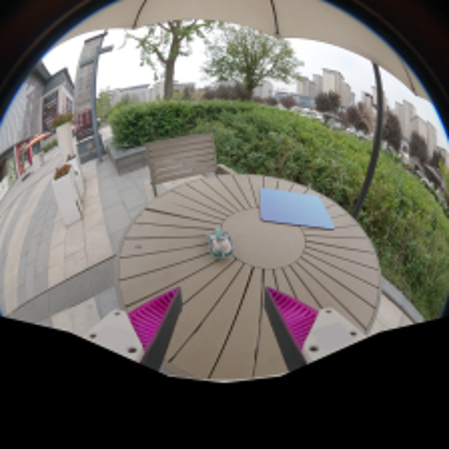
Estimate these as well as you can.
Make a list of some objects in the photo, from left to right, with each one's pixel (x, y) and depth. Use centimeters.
- brown wooden chair: [189, 155]; 111.7 cm
- small teal figurine: [221, 247]; 41.3 cm
- blue folder: [279, 207]; 58.3 cm

